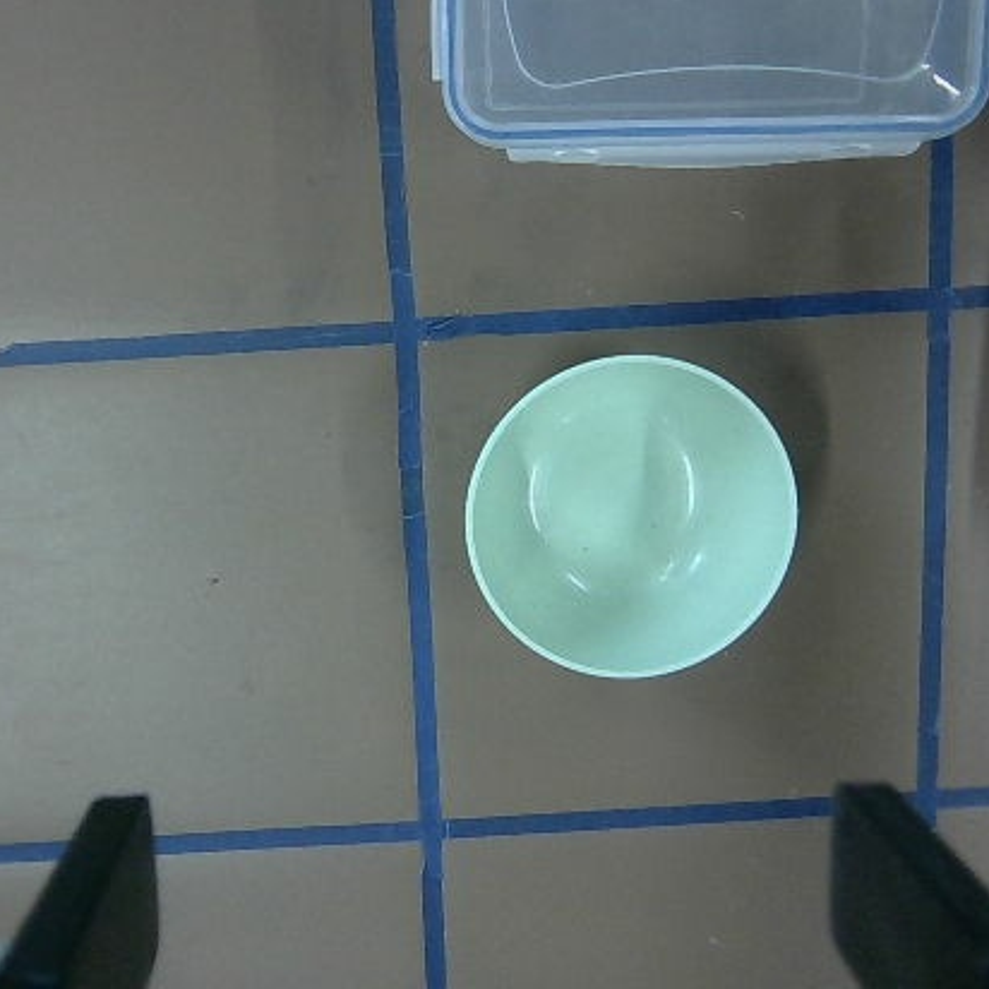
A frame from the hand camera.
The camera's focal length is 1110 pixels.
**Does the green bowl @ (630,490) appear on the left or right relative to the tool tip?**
I'd say right.

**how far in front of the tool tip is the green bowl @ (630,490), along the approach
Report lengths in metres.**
Estimated 0.343 metres.

